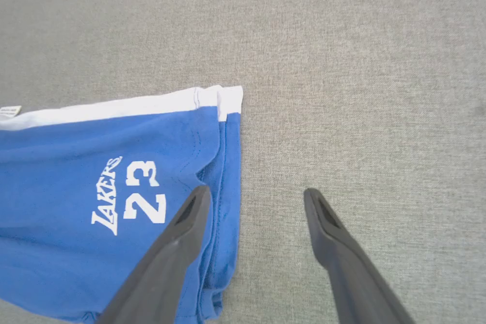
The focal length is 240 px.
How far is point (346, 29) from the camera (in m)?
0.167
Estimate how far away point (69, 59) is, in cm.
21.8
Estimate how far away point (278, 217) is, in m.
0.150
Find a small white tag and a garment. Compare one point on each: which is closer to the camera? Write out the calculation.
Small white tag: at (7, 110), depth: about 21.9 cm
Garment: at (67, 181), depth: about 17.2 cm
Comparison: 17.2 < 21.9
Answer: garment
